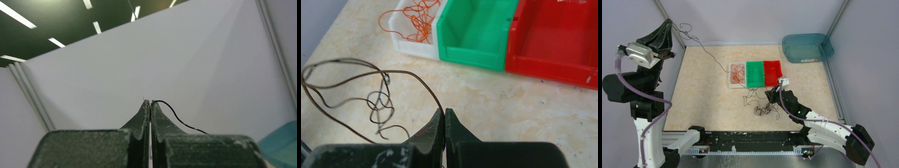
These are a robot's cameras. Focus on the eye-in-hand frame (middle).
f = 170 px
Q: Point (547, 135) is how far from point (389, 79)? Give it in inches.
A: Around 12.7 in.
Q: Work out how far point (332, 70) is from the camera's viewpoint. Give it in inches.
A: Around 19.8 in.
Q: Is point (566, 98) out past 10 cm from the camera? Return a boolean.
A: True
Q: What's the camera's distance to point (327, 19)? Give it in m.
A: Around 0.639 m.
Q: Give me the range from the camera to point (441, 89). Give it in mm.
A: Around 331 mm.
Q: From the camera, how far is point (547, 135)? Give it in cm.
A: Around 23.5 cm.
